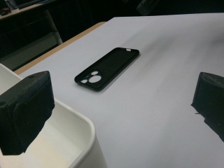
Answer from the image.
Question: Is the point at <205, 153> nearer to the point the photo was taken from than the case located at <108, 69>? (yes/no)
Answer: yes

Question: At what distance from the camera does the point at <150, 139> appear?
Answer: 19.8 centimeters

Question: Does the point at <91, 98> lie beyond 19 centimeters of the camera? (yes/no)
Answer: yes

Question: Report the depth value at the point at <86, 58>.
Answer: 43.2 centimeters

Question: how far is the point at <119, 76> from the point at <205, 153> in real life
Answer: 20.5 centimeters

